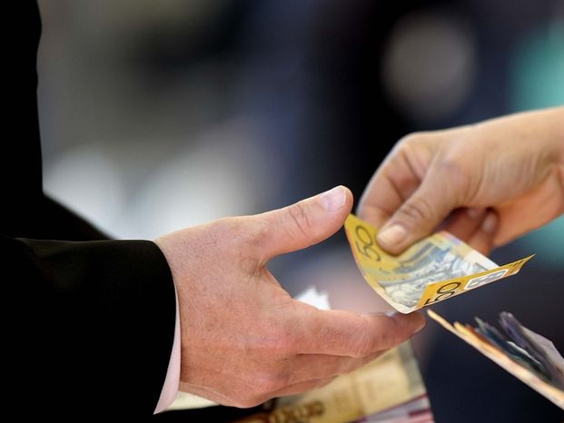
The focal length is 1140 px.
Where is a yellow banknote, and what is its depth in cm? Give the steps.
Pixel: (422, 267)
Edges: (355, 260), (519, 270)
Size in the image = sqrt((519 - 355)^2 + (270 - 260)^2) = 164 px
Actual size: about 10.6 cm
Depth = focal length * actual size / size in the image = 1140 * 10.6 / 164 = 73.7 cm
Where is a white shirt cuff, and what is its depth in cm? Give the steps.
Pixel: (172, 369)
Edges: (165, 408), (176, 290)
Size in the image = sqrt((176 - 165)^2 + (408 - 290)^2) = 119 px
Actual size: about 6.5 cm
Depth = focal length * actual size / size in the image = 1140 * 6.5 / 119 = 62.3 cm
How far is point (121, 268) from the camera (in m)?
0.608
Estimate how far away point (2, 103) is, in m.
0.661
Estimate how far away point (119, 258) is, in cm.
61.1
